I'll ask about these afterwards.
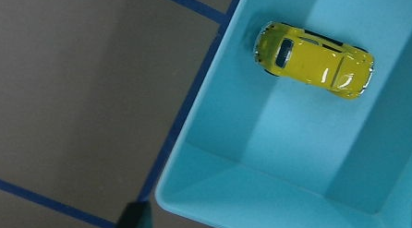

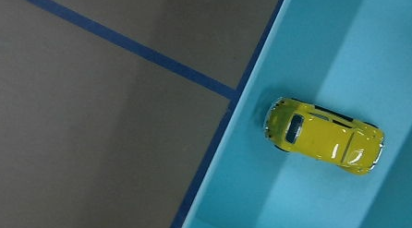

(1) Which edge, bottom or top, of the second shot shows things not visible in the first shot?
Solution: Top
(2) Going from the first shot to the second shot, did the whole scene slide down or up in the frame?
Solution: Down
